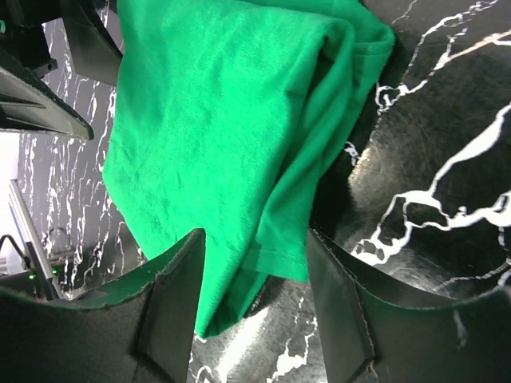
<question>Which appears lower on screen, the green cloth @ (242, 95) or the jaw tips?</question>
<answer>The jaw tips are lower in the frame.</answer>
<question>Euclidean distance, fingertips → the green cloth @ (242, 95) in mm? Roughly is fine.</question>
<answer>The separation between the fingertips and the green cloth @ (242, 95) measures 78 mm.</answer>
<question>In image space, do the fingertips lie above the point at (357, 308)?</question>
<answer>Yes.</answer>
